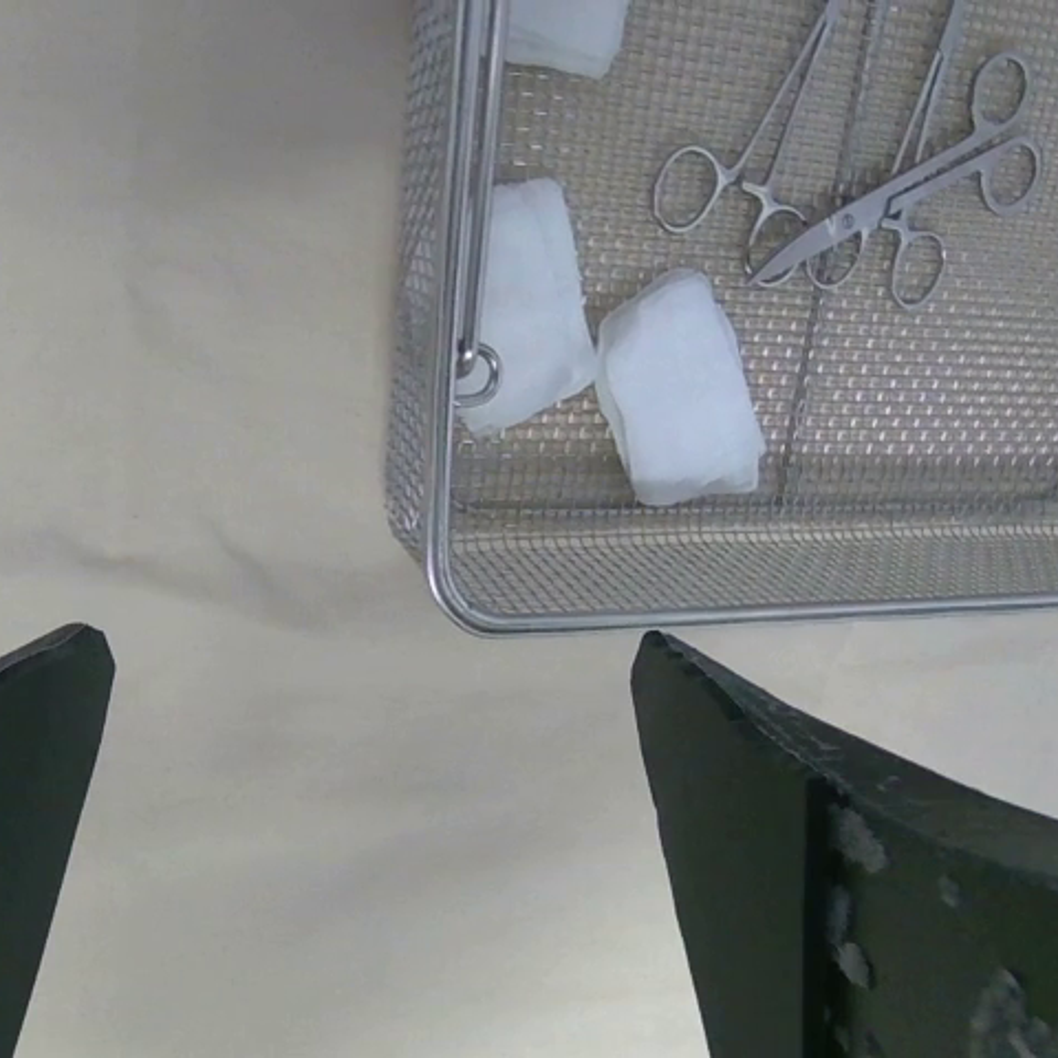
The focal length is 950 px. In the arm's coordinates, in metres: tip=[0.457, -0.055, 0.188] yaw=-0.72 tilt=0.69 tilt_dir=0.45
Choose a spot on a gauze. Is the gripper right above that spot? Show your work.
Gauze: at (677, 389)
Going straight down, the gripper lands at: (226, 458)
Error right in the picture ≈ 0.150 m
Error up in the picture ≈ 0.021 m
Picture right, in the arm's axes = (cos(yaw), sin(yaw)) = (cos(-0.72), sin(-0.72)) = (0.752, -0.659)
Picture up, in the arm's axes = (-sin(yaw), cos(yaw)) = (0.659, 0.752)
Move = error right × picture right + error up × picture up = 0.150 × (0.752, -0.659) + 0.021 × (0.659, 0.752) = (0.127, -0.083) m
Target = tip + move = (0.457, -0.055) + (0.127, -0.083) = (0.584, -0.138) m
Length of the move = √(0.127² + (-0.083)²) = 0.152 m
Lined up (within 0.02 m)? 0.152 ≥ 0.02, so no
